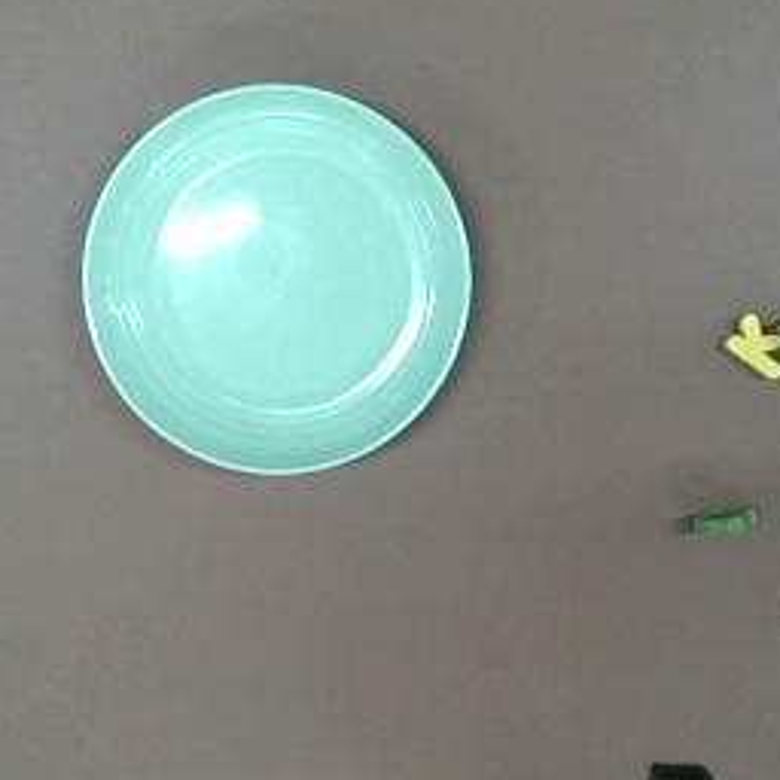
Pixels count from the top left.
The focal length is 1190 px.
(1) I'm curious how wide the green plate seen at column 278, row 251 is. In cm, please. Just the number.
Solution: 19.9
